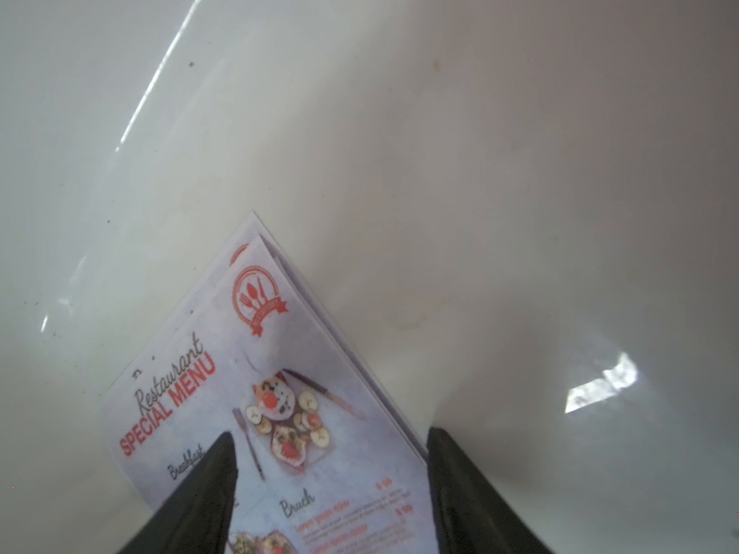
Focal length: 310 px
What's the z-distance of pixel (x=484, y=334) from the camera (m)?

0.090 metres.

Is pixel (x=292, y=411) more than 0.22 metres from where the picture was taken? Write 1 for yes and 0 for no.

0

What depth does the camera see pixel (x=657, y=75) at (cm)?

7.1 centimetres.

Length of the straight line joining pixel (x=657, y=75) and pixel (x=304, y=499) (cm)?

15.1 centimetres.

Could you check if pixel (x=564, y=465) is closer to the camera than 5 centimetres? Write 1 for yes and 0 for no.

0

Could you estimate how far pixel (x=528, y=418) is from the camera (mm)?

91 millimetres.

